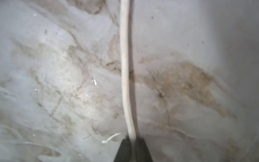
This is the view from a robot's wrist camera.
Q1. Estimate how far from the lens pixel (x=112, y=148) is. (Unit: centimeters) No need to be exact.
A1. 10 cm.

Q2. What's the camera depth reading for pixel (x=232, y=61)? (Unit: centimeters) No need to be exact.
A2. 8 cm.

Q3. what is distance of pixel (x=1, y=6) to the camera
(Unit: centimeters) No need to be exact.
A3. 8 cm.

